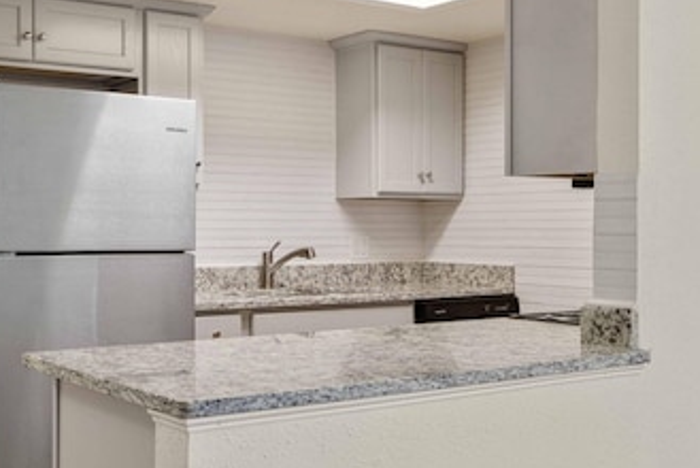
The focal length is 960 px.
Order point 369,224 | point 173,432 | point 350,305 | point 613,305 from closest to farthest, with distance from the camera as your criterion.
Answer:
point 173,432
point 613,305
point 350,305
point 369,224

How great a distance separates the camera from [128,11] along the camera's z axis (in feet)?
13.0

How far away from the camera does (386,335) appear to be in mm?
2565

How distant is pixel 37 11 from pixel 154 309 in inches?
50.2

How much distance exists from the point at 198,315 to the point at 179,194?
1.90 ft

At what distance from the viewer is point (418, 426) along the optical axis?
197 cm

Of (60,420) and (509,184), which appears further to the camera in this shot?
(509,184)

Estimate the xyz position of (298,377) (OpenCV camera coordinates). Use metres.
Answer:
(-0.10, 0.28, 1.89)

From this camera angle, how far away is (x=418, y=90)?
5104 millimetres

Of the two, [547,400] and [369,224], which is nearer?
[547,400]

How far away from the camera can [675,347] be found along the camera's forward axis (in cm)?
258

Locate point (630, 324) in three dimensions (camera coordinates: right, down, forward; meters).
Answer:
(0.69, 0.23, 2.49)

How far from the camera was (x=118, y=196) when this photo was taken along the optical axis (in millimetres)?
3373

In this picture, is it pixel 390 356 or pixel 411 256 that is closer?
pixel 390 356

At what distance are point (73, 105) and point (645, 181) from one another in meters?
1.89

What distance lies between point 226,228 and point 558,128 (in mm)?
2388

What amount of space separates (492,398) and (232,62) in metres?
3.03

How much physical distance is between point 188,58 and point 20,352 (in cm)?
155

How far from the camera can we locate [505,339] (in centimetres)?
252

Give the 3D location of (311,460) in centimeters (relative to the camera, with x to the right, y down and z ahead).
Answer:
(-7, 42, 180)

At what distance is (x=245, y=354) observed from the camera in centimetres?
215

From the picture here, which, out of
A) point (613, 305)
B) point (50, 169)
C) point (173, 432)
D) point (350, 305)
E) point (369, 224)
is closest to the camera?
point (173, 432)

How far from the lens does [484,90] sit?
5.24 metres
